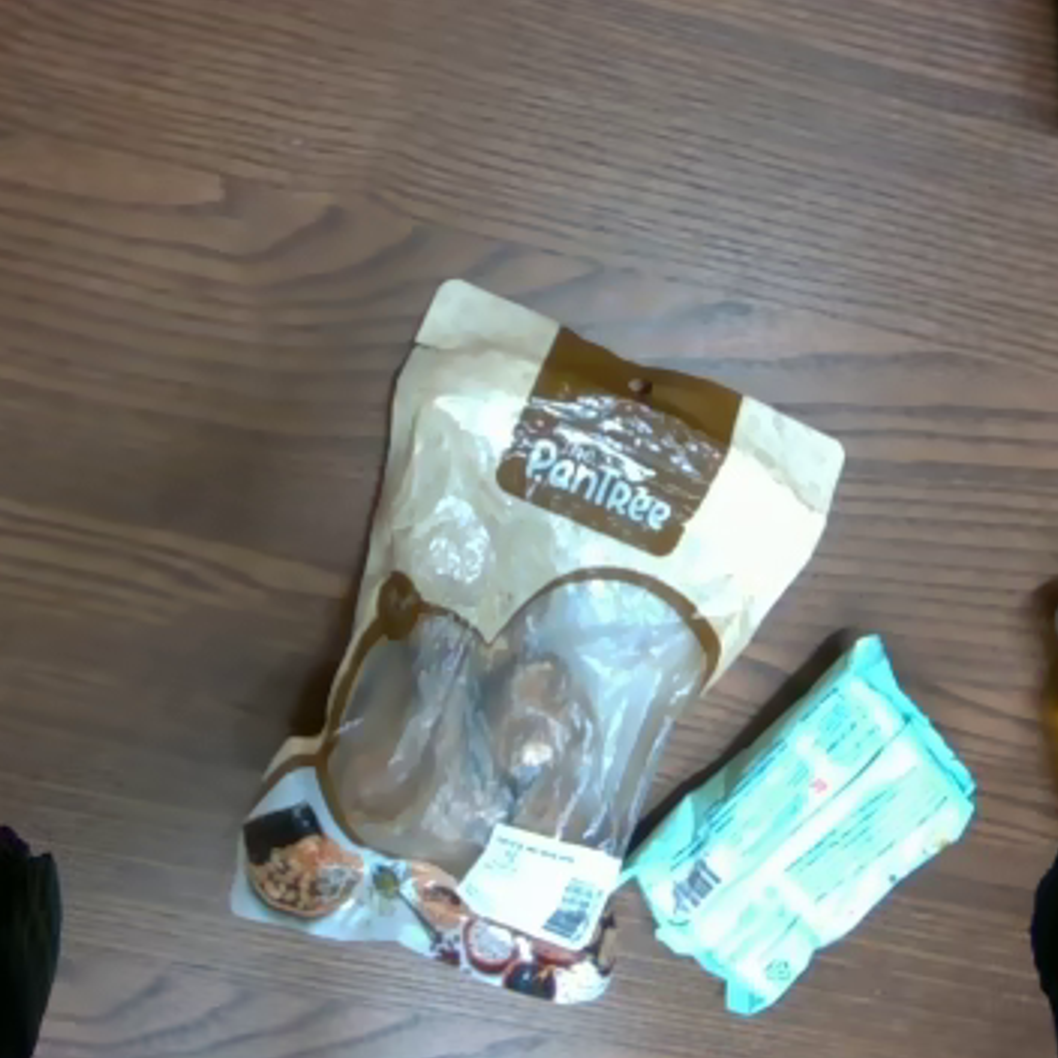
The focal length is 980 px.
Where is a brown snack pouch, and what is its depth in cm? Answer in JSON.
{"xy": [605, 494], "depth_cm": 33.3}
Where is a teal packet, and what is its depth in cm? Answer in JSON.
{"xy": [785, 849], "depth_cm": 34.3}
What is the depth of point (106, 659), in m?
0.345
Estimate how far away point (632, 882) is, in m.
0.368
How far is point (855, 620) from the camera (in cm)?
36.4
